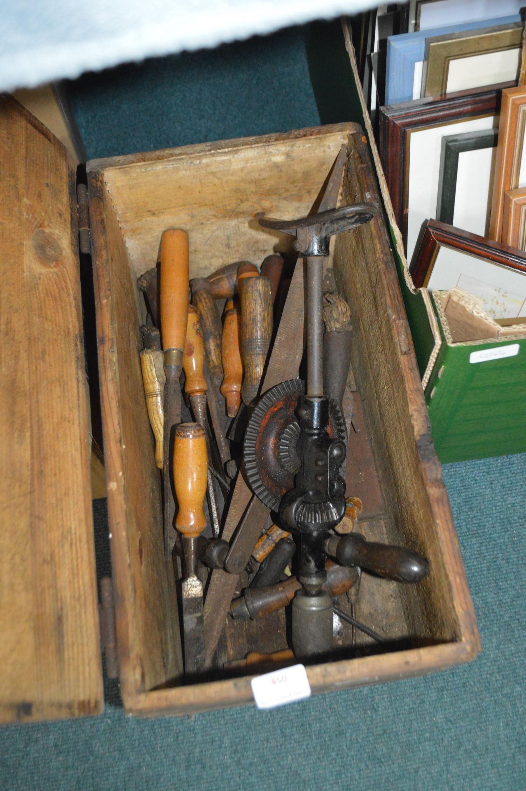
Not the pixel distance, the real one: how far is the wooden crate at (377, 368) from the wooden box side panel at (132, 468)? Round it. ~28 cm
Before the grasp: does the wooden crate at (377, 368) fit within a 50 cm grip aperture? yes
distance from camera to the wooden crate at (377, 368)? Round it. ~74 cm
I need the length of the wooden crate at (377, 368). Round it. ~56 cm
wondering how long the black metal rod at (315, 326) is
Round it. ~13 cm
